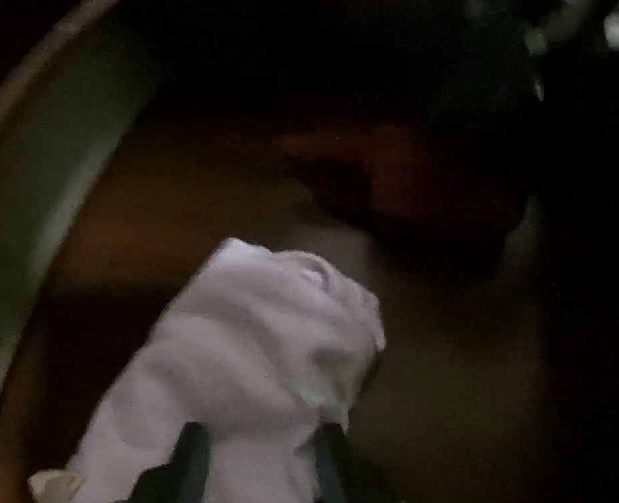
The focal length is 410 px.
### What is the distance between the camera and the surface at (x=265, y=495), in centimetres? A rough figure will do.
About 10 cm

### Give me the range from the camera to the surface at (x=545, y=395). In centimetres, please. A rough figure will do.
About 12 cm

### what depth is the surface at (x=557, y=420) at
In centimetres, please. A rough figure will do.
About 12 cm

### More than 5 cm between the camera and the surface at (x=215, y=433)?
Yes

### The surface at (x=316, y=481) and the surface at (x=353, y=389): which of them is farther from the lens?
The surface at (x=353, y=389)

### At what distance from the camera does the surface at (x=397, y=410) appear, in centimetres? A rough figure will do.
About 13 cm

